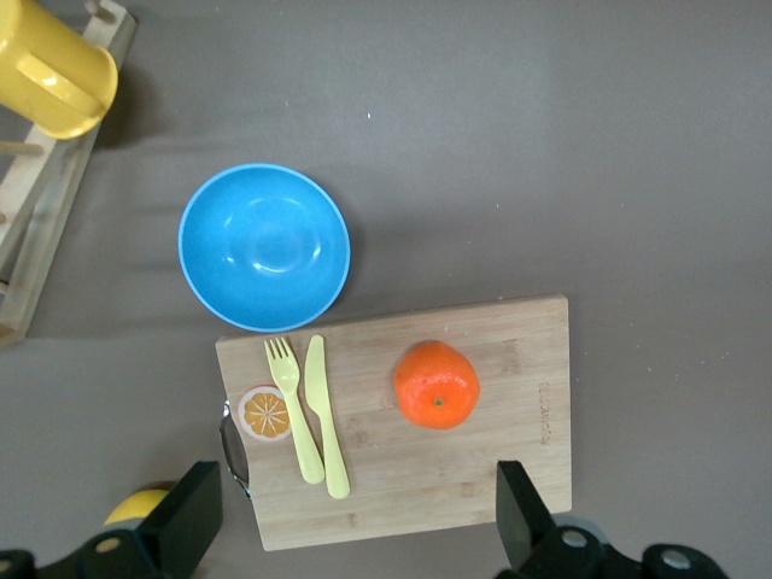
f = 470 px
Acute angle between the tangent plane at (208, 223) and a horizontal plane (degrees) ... 49 degrees
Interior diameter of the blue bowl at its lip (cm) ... 12.4 centimetres
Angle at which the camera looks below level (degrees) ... 76 degrees
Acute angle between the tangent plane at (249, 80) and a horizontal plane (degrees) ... 0 degrees
